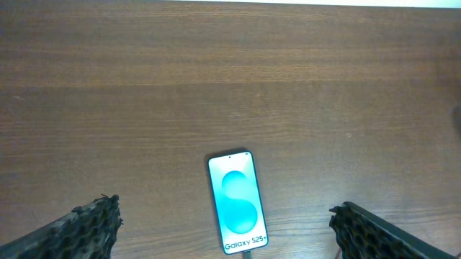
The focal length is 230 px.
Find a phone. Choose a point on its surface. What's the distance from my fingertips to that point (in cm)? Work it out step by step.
Where the fingertips would meet: at (228, 212), depth ≈ 9.5 cm
Phone: at (231, 167), depth ≈ 38.4 cm
Ahead = object depth - fingertip depth = 38.4 - 9.5 = 28.9 cm
Right of the fingertips ≈ 0.2 cm
Down from the fingertips ≈ 2.9 cm
Distance = √(ahead² + right² + down²) = √(28.9² + 0.2² + 2.9²) = 29.0 cm
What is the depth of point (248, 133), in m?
0.40
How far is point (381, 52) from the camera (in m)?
0.45
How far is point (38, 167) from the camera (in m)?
0.35
